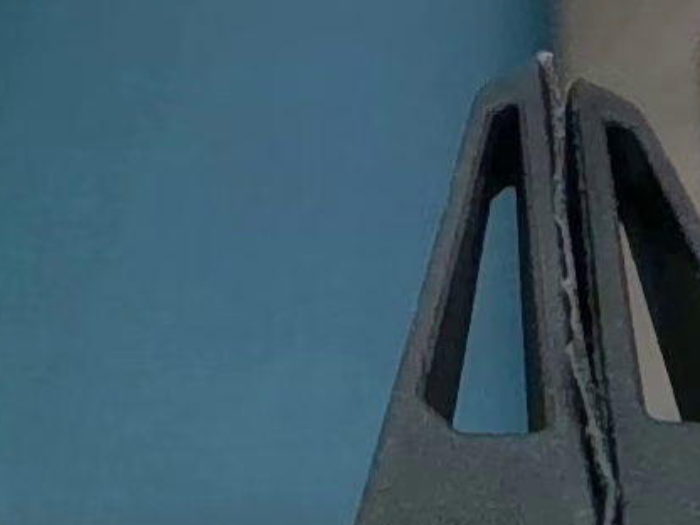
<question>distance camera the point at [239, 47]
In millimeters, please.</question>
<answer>767 mm</answer>
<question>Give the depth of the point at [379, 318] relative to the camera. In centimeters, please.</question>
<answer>62.4 cm</answer>
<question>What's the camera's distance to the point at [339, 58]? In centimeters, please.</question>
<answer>74.8 cm</answer>
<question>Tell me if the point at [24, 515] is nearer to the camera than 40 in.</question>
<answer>yep</answer>
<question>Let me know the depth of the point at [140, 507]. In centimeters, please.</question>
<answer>58.1 cm</answer>
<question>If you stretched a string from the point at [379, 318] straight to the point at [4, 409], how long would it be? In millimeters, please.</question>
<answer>207 mm</answer>
